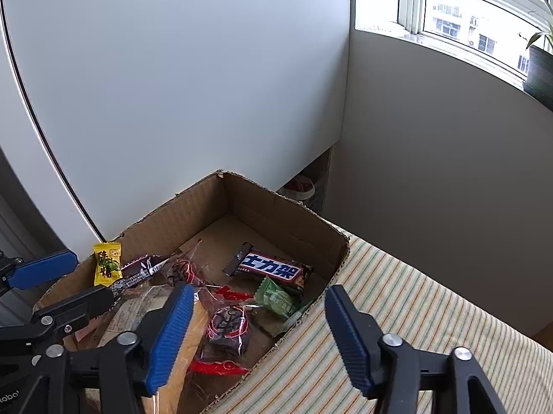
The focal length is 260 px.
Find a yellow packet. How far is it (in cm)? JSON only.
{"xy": [108, 252], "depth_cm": 21.0}
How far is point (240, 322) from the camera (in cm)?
19.1
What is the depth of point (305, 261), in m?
0.26
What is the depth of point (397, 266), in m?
0.25
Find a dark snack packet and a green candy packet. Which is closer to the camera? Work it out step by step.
Dark snack packet: pixel (256, 264), depth ≈ 23.8 cm
Green candy packet: pixel (270, 296), depth ≈ 21.5 cm
Depths: 21.5 < 23.8
Closer: green candy packet
